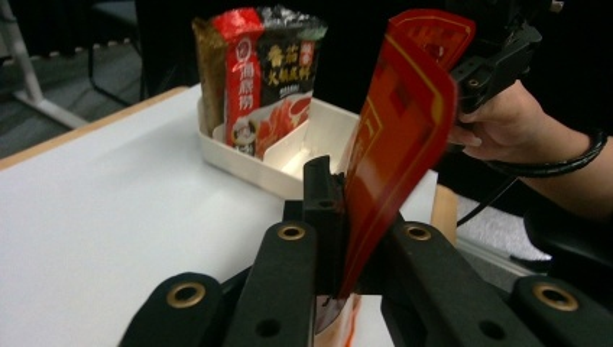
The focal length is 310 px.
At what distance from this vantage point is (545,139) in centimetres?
27.3

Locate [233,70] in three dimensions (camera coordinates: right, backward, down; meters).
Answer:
(-0.086, -0.367, -0.122)

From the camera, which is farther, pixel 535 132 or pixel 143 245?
pixel 143 245

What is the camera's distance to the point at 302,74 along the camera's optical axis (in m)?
0.433

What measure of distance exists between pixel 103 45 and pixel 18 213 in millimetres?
2436

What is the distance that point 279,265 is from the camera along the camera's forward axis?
6.2 cm

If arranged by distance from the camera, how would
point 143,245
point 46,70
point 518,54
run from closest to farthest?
point 518,54 < point 143,245 < point 46,70

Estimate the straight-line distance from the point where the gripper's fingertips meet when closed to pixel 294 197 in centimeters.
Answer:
29.8

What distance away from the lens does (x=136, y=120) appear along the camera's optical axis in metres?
0.506

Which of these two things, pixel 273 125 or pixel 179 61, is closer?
pixel 273 125

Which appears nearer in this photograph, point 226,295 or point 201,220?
point 226,295

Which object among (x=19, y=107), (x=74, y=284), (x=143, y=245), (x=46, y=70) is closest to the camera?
(x=74, y=284)

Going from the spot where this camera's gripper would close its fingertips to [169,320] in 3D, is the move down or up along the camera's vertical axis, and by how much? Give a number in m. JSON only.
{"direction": "down", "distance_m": 0.016}

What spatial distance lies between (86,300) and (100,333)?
1.46 inches

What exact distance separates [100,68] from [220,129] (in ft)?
6.879

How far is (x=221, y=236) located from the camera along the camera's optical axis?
35.9 cm

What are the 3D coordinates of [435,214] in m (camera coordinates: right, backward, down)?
(0.202, -0.489, 0.064)

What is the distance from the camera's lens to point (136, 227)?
34.6 cm

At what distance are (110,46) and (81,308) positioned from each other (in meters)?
2.619

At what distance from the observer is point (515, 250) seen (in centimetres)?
133.9

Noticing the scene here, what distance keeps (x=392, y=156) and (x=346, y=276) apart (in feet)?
0.112

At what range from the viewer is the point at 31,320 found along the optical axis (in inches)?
10.09

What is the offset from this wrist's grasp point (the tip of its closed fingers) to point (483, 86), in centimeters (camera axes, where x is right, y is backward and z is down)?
(9.6, -7.3, -6.0)

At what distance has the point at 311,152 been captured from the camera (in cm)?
51.6

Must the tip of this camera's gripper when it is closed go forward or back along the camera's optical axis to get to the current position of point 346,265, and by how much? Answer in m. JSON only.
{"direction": "back", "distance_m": 0.032}

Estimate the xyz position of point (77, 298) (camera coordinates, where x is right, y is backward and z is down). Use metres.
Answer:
(-0.203, -0.275, 0.110)

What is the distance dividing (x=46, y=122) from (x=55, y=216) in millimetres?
1530
